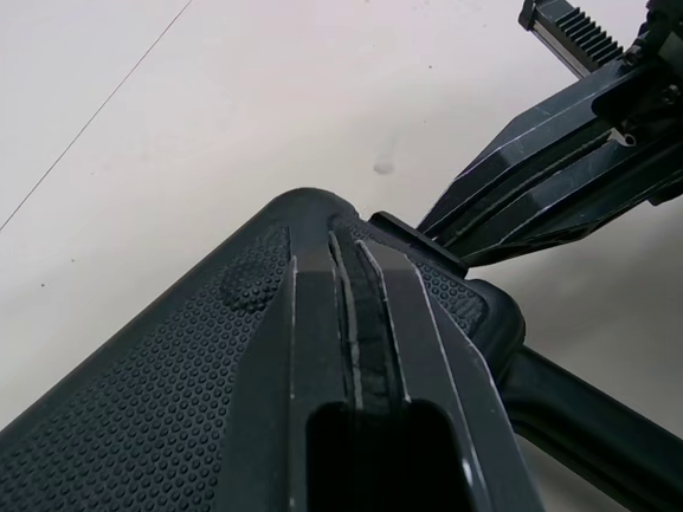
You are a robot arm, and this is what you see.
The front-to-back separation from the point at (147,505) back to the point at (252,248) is 3 cm.
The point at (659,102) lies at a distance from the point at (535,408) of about 8 cm.
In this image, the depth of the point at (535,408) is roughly 10 cm.
